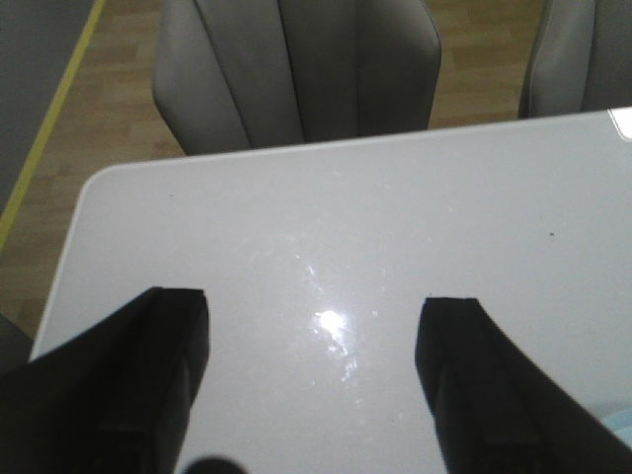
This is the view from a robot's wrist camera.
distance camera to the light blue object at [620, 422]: 45.1 cm
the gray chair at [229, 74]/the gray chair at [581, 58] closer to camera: The gray chair at [581, 58]
